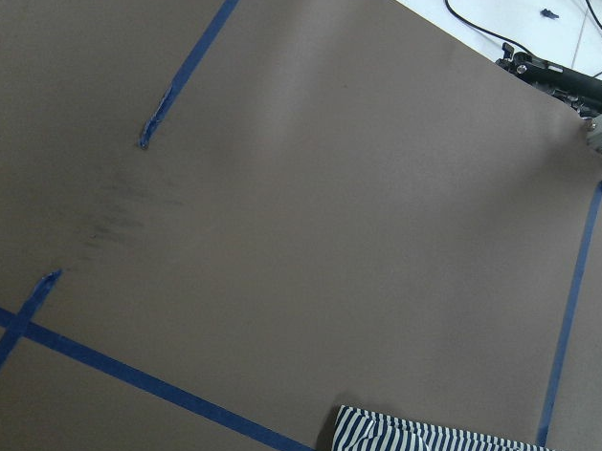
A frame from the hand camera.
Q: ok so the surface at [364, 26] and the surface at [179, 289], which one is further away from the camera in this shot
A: surface at [364, 26]
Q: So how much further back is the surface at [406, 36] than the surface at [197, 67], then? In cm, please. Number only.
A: 6.6
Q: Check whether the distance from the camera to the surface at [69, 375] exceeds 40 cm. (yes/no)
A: no
